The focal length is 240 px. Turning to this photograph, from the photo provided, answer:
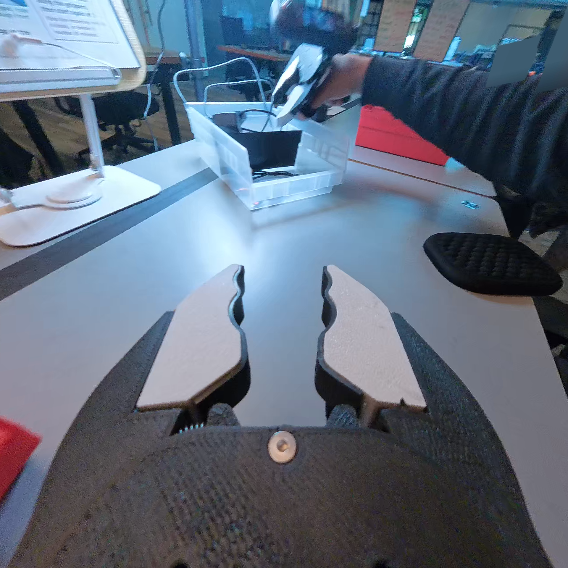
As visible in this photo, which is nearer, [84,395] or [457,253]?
[84,395]

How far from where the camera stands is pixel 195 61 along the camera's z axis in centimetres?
60.9

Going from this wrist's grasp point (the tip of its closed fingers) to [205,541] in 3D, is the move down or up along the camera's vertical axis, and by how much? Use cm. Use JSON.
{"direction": "down", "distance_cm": 5.1}

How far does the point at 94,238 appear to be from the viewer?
331 millimetres

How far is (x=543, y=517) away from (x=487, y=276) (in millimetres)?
255

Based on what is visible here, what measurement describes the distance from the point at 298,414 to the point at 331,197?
0.414 metres

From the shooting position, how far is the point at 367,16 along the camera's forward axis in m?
2.631

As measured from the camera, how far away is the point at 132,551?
37 millimetres

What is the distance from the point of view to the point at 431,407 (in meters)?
0.061

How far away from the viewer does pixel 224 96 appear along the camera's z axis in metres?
4.208

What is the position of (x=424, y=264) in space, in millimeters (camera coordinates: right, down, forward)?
(216, -31, 366)

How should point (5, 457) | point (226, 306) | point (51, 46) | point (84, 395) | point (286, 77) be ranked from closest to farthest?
point (226, 306) < point (5, 457) < point (84, 395) < point (51, 46) < point (286, 77)

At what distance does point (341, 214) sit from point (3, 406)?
47.4 cm

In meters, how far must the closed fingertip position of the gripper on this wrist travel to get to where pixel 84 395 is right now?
0.201

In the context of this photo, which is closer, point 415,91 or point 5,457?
point 5,457

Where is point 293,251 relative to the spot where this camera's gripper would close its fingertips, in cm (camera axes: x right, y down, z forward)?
(1.5, -4.0, 21.2)

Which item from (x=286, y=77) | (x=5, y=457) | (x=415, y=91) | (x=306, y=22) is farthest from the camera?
(x=286, y=77)

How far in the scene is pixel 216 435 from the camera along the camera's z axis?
2.03 inches

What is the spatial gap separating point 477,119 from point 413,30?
2.522m

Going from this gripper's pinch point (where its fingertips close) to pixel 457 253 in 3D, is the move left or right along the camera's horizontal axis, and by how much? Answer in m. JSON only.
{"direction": "right", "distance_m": 0.265}

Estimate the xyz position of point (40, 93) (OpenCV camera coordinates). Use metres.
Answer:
(-0.283, -0.222, 0.277)

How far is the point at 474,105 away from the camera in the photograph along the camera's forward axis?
35.6 centimetres

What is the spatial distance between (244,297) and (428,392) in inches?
9.39

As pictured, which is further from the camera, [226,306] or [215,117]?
[215,117]

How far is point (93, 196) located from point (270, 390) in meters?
0.418

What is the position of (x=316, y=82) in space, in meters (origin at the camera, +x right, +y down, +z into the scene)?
(0.053, -0.333, 0.393)

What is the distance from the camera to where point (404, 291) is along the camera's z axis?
1.052ft
